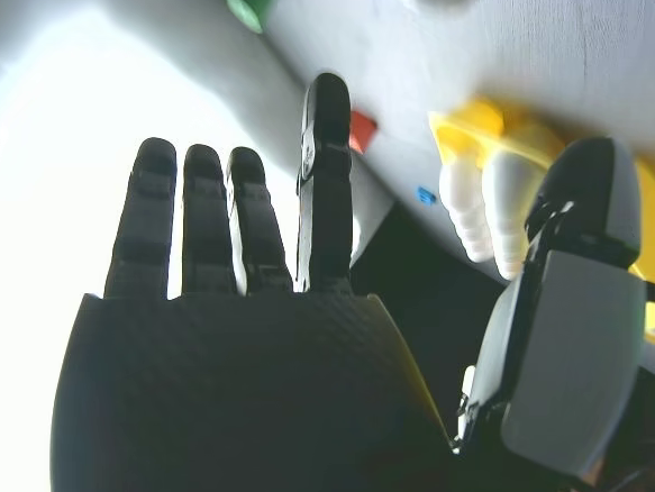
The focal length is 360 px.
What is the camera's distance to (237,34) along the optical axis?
0.38 m

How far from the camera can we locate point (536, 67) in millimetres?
190

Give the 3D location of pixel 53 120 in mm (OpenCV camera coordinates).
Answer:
(-257, -118, 335)

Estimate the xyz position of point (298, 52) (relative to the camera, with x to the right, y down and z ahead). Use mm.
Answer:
(-29, -191, 364)

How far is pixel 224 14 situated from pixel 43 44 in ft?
0.53

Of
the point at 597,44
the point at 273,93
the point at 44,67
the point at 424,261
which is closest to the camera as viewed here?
the point at 597,44

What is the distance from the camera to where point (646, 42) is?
0.453 feet

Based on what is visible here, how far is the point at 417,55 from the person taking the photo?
0.821 ft

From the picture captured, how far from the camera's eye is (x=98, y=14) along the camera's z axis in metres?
0.31

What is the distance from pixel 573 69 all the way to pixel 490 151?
7.8cm

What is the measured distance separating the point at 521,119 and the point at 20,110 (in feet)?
1.35

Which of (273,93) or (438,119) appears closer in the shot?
(438,119)

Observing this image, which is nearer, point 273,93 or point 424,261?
point 273,93

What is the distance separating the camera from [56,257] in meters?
0.39

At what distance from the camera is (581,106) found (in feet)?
0.63

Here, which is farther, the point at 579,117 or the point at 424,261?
the point at 424,261

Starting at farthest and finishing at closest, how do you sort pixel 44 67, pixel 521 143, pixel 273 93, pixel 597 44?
1. pixel 273 93
2. pixel 44 67
3. pixel 521 143
4. pixel 597 44

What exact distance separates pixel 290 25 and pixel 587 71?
24.6 cm

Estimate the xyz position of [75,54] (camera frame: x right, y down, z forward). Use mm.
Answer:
(-223, -170, 319)

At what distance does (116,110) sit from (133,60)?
0.05m

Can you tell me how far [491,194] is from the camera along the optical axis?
23.8cm

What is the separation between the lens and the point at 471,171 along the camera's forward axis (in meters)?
0.28

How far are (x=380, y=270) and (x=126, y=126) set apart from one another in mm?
643
